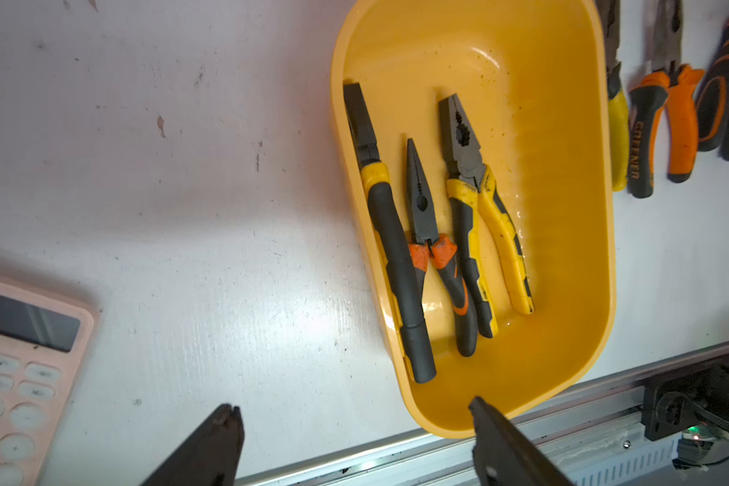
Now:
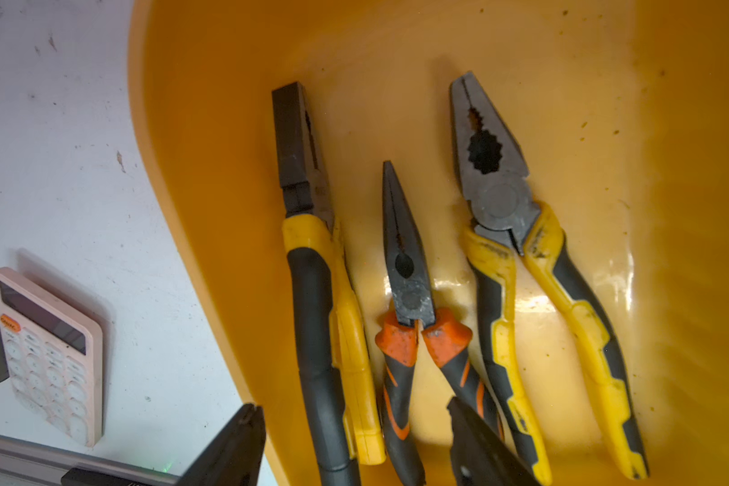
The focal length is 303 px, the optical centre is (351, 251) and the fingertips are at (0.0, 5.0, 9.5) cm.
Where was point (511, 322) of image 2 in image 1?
[476, 231]
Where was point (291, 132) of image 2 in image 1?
[363, 112]
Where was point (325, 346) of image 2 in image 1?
[401, 245]
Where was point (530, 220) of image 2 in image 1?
[482, 172]
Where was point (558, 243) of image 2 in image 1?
[494, 183]
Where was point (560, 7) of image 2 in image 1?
[480, 73]
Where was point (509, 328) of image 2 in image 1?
[476, 234]
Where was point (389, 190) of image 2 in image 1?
[412, 155]
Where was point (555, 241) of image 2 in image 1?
[493, 182]
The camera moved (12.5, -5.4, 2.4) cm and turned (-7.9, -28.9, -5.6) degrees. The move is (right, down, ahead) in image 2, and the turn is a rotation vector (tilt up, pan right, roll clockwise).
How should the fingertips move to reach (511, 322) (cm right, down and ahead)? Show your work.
In image 1: (476, 231)
Lens distortion: small
With the camera's turn undone = (476, 231) rotated by (7.9, 28.9, 5.6) degrees = (741, 196)
Parallax in x = 741 - 511 = 230 px
Pixels from centre = 741 - 351 = 390 px
Depth = (focal length * move right - pixels from centre * move ahead) / parallax = (303 * 12.5 - 390 * 2.4) / 230 = (3787.5 - 936) / 230 = 2851.5 / 230 = 12.4 cm
Right of the camera = (x - centre x) * depth / focal length = (511 - 351) * 12.4 / 303 = 6.5 cm
Down from the camera = (y - centre y) * depth / focal length = (322 - 251) * 12.4 / 303 = 2.9 cm
Offset = (right, down, depth) - fingertips = (6.5, 2.9, 12.4) - (0.0, 5.0, 9.5) = (6.5, -2.1, 2.9) cm
Would the fingertips close on that exact spot? no
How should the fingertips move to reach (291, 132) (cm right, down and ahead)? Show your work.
In image 1: (363, 112)
Lens distortion: small
With the camera's turn undone = (363, 112) rotated by (7.9, 28.9, 5.6) degrees = (565, 35)
Parallax in x = 565 - 291 = 274 px
Pixels from centre = 565 - 351 = 214 px
Depth = (focal length * move right - pixels from centre * move ahead) / parallax = (303 * 12.5 - 214 * 2.4) / 274 = (3787.5 - 513.6) / 274 = 3273.9 / 274 = 11.9 cm
Right of the camera ~ -2.4 cm
Down from the camera ~ -4.4 cm
Offset = (right, down, depth) - fingertips = (-2.4, -4.4, 11.9) - (0.0, 5.0, 9.5) = (-2.4, -9.4, 2.4) cm
Would the fingertips close on that exact spot? no
